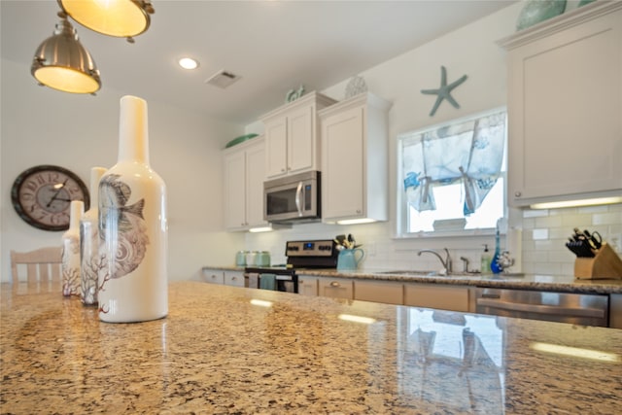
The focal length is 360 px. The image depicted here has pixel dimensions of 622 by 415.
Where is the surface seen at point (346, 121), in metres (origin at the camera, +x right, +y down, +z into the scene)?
(0.30, -0.73, 3.08)

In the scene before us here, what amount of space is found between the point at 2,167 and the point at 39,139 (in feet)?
1.27

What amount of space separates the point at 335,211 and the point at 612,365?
269cm

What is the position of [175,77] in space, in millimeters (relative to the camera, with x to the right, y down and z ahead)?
(-1307, -1256, 3500)

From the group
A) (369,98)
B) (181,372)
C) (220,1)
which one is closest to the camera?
(181,372)

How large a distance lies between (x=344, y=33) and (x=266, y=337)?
274cm

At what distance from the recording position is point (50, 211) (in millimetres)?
3314

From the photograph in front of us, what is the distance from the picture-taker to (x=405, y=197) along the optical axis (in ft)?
10.2

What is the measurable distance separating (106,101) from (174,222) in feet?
4.74

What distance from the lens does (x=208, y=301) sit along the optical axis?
935mm

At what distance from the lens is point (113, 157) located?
3.78m

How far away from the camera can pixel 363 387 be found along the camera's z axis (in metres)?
0.35

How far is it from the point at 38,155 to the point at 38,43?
0.98m

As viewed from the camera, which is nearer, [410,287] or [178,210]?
[410,287]

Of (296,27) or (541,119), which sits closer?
(541,119)

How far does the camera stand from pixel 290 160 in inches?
138

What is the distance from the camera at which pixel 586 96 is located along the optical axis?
6.26 feet

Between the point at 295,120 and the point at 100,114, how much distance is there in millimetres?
2039

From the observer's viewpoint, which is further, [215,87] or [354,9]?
[215,87]

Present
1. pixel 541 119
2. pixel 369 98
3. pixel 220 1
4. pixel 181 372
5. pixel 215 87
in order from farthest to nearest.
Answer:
pixel 215 87 → pixel 369 98 → pixel 220 1 → pixel 541 119 → pixel 181 372

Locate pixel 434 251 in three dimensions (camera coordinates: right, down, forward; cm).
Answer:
(96, 34, 280)

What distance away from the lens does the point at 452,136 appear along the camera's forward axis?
2842 millimetres

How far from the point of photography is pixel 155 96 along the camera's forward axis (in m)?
3.96
